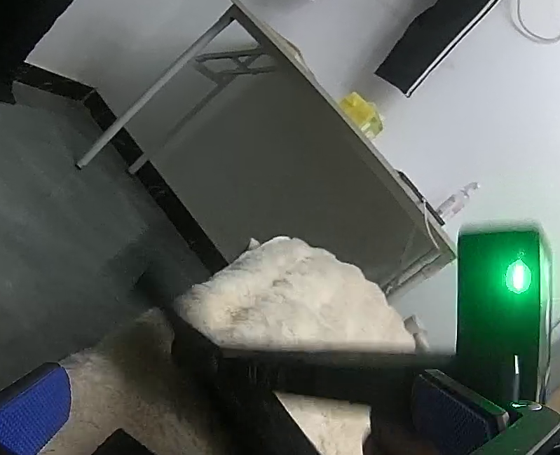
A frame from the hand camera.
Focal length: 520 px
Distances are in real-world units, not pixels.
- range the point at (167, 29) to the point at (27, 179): 95 centimeters
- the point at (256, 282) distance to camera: 57 centimeters
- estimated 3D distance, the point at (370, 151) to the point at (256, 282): 89 centimeters
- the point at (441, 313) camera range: 175 centimeters
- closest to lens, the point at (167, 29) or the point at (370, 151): The point at (370, 151)
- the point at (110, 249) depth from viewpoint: 147 centimeters
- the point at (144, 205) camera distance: 187 centimeters
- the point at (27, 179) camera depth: 134 centimeters
